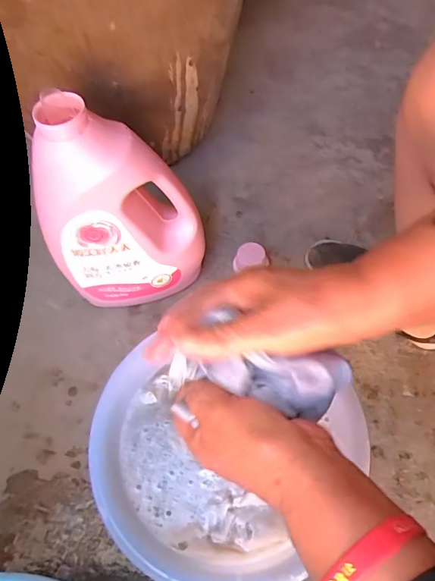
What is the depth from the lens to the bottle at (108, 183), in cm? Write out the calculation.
Edges: (50, 91), (155, 300)
Actual size across the view ≈ 32.9 cm
Size in the image = √((155 − 50)² + (300 − 91)²) = 234 px
Focal length ≈ 450 px
Depth = focal length × actual size / size in the image = 450 × 32.9 / 234 = 63.3 cm
